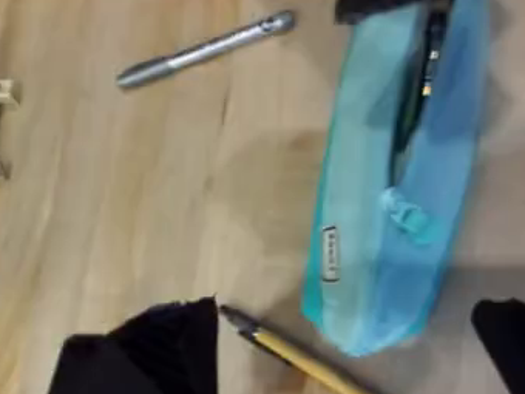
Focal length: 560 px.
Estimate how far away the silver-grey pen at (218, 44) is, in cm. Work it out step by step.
Physical size: about 14.2 cm
Opposite edges: (117, 82), (294, 17)
Size in pixels = sqrt((294 - 117)^2 + (82 - 17)^2) = 189 px
Depth = focal length * physical size / size in pixels = 560 * 14.2 / 189 = 42.1 cm
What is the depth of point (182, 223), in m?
0.419
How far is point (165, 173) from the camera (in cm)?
42.8
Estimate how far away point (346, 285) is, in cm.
31.3
